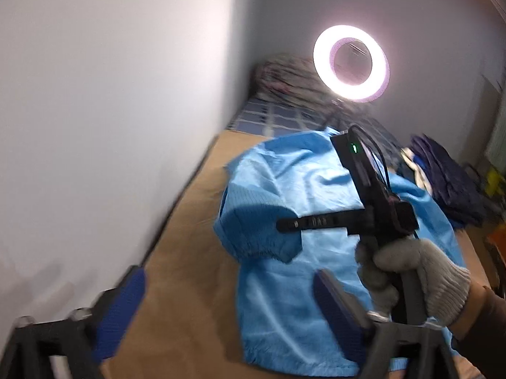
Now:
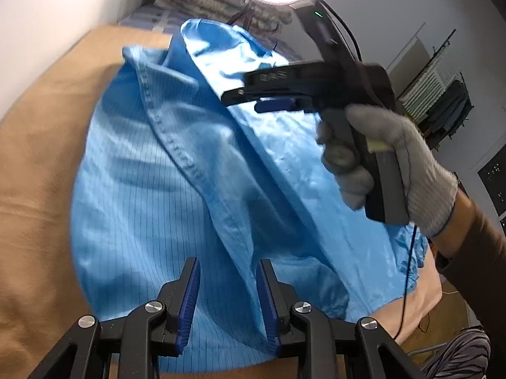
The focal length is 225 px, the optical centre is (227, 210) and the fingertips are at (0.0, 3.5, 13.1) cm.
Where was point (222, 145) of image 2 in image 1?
[317, 246]
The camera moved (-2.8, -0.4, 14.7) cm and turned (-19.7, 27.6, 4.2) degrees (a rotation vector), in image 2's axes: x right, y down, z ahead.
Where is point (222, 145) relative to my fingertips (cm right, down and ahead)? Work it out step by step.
Same point in image 1: (317, 246)
Lens distortion: too large to triangulate
Estimated depth ≈ 21.6 cm
Right of the camera ≈ -0.4 cm
Down from the camera ≈ -6.4 cm
From the fingertips = (right, down, depth) - fingertips = (-0.4, -6.4, 21.6) - (0.0, 3.5, 13.1) = (-0.4, -9.9, 8.5) cm
Would closing now pinch that exact spot? no
